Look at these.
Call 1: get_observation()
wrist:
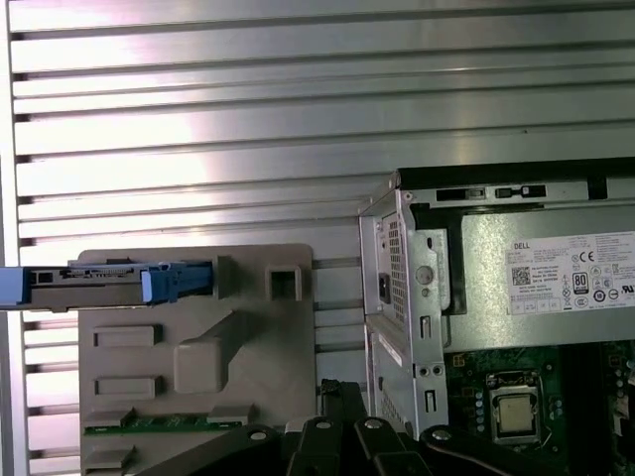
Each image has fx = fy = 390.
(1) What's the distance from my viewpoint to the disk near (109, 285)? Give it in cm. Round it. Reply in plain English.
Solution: Approximately 22 cm.
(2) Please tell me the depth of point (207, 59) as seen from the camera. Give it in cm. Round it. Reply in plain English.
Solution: 38 cm or so.
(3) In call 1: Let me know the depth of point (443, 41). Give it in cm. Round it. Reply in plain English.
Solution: 38 cm or so.
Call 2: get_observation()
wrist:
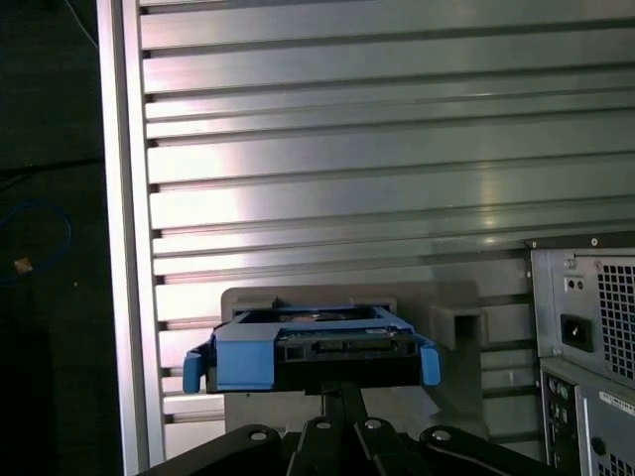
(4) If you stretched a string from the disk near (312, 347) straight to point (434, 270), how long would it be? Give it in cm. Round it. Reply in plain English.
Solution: Straight line: 19 cm.
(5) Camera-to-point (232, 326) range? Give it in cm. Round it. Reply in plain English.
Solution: 22 cm.
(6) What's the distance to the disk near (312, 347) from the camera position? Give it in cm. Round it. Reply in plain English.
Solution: Maybe 18 cm.
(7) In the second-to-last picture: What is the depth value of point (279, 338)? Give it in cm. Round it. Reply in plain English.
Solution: Roughly 37 cm from the viewpoint.
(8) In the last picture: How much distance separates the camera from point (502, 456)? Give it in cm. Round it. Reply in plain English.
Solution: Somewhere near 9 cm.
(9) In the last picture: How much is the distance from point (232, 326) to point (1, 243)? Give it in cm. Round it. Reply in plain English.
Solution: Estimated: 128 cm.
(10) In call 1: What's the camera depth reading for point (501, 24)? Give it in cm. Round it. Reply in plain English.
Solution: Estimated at 39 cm.
